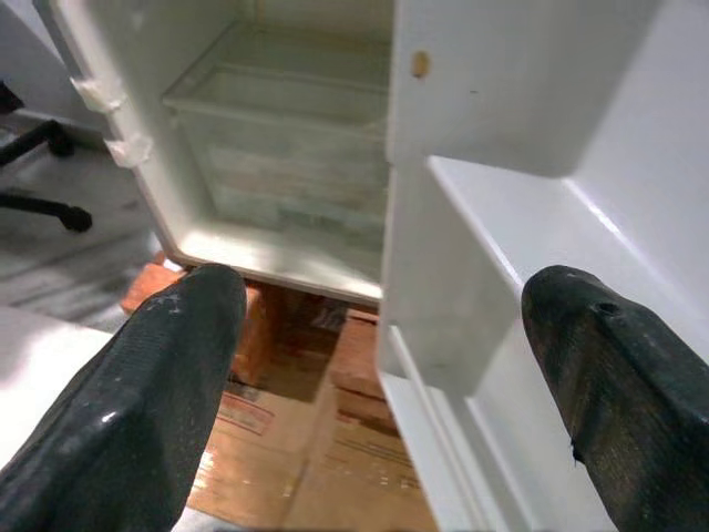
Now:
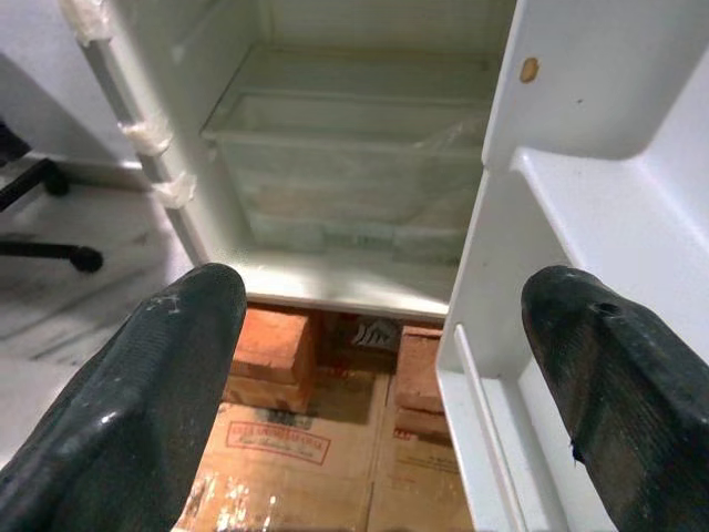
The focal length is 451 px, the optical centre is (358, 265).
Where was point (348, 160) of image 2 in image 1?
[297, 137]
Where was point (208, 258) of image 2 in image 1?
[167, 225]
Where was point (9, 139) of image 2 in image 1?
[5, 93]
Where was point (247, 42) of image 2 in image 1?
[226, 18]
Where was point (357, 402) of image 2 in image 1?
[307, 382]
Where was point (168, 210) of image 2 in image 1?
[123, 169]
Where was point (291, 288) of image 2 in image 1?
[245, 260]
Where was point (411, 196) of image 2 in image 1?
[360, 180]
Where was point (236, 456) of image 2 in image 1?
hidden
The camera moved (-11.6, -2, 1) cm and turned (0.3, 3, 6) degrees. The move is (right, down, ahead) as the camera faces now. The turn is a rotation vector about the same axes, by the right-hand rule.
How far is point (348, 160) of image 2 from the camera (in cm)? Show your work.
Match in image 1: (297, 137)
Lens distortion: small
Without the rotation = (297, 137) rotated by (-0.3, -3, -6) degrees = (260, 147)
Shift in x = 260 - 348 = -88 px
Pixels from centre = 260 - 358 = -98 px
Depth = (focal length · move right - pixels from centre · move ahead) / shift = (451 · (-11.6) - (-98) · 1) / (-88) = (-5231.6 - (-98)) / (-88) = -5133.6 / (-88) = 58.3 cm
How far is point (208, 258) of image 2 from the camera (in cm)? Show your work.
Match in image 1: (167, 225)
Lens distortion: small
Without the rotation = (167, 225) rotated by (-0.3, -3, -6) degrees = (135, 248)
Shift in x = 135 - 208 = -73 px
Pixels from centre = 135 - 358 = -223 px
Depth = (focal length · move right - pixels from centre · move ahead) / shift = (451 · (-11.6) - (-223) · 1) / (-73) = (-5231.6 - (-223)) / (-73) = -5008.6 / (-73) = 68.6 cm
